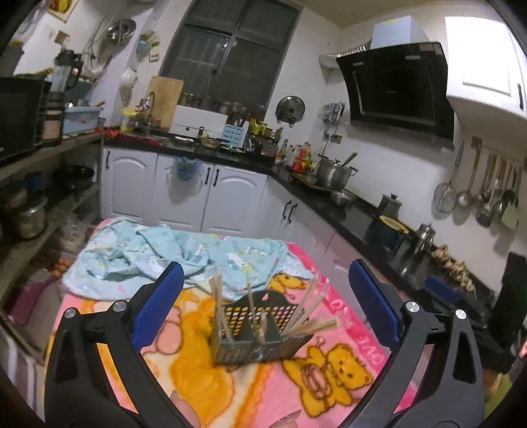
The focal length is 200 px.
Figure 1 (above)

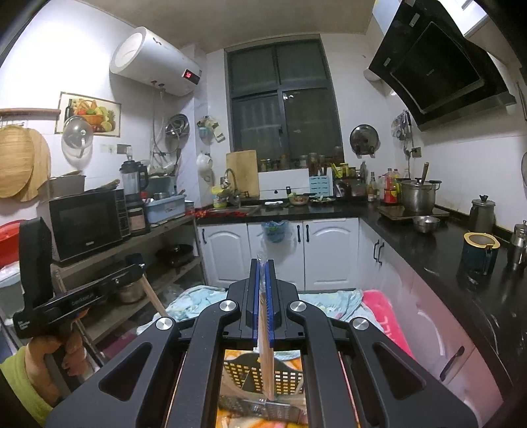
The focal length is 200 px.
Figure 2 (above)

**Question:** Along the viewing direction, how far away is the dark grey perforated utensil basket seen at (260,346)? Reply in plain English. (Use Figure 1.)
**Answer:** The depth is 0.290m.

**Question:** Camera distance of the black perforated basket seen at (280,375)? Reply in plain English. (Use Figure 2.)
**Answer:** Somewhere near 0.287m.

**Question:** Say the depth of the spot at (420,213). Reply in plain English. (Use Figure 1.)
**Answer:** 0.904m or so.

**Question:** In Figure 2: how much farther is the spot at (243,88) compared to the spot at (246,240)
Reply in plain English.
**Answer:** Roughly 0.444m farther from the camera.

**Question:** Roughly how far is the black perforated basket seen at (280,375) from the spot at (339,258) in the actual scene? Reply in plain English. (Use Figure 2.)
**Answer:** The distance is about 1.231m.

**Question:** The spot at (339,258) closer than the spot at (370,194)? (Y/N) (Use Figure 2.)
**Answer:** Y

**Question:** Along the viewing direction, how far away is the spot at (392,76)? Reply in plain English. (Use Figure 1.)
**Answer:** Maybe 0.835m.

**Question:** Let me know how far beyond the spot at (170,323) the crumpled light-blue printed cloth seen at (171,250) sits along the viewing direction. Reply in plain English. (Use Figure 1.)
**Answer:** Around 0.161m, I think.

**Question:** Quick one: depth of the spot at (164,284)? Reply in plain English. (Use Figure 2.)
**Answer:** 1.139m or so.

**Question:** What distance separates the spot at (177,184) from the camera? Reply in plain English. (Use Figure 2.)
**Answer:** About 1.851m from the camera.

